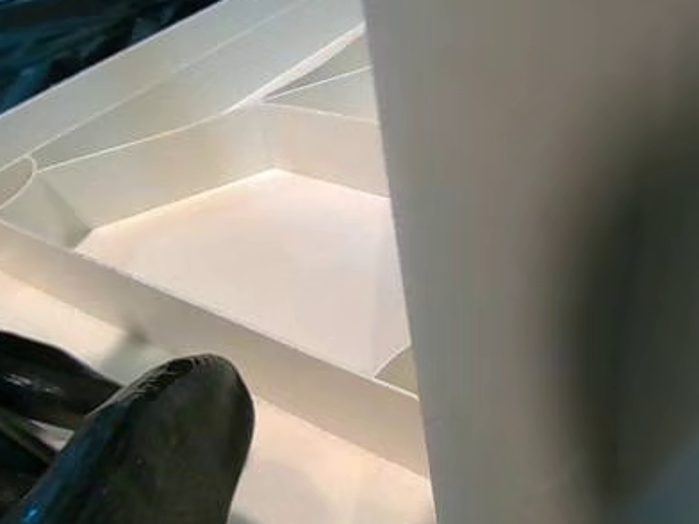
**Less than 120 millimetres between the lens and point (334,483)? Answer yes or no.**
No.

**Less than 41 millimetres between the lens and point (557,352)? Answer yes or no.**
No.

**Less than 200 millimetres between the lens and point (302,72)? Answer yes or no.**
No.

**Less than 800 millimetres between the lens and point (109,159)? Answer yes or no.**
Yes.

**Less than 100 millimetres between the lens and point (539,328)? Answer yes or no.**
Yes.

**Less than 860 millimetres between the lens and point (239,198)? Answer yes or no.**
Yes.

